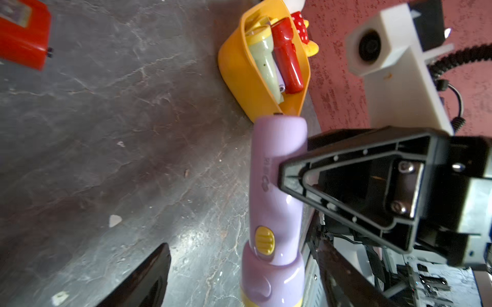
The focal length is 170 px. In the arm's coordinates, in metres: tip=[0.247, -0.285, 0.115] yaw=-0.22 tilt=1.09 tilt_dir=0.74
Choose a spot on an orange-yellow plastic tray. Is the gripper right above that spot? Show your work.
Orange-yellow plastic tray: at (239, 73)
Where the gripper would land: (161, 236)
Gap right in the picture ~ 0.058 m
Gap up in the picture ~ 0.191 m
Picture right, in the arm's axes = (cos(yaw), sin(yaw)) = (cos(-0.22), sin(-0.22)) = (0.976, -0.218)
Picture up, in the arm's axes = (-sin(yaw), cos(yaw)) = (0.218, 0.976)
Move = gap right * picture right + gap up * picture up = 0.058 * (0.976, -0.218) + 0.191 * (0.218, 0.976) = (0.098, 0.174) m
Target = tip + move = (0.247, -0.285) + (0.098, 0.174) = (0.345, -0.111) m
Length of the move = sqrt(0.098**2 + 0.174**2) = 0.200 m
Lined up (within 0.02 m)? 0.200 >= 0.02, so no
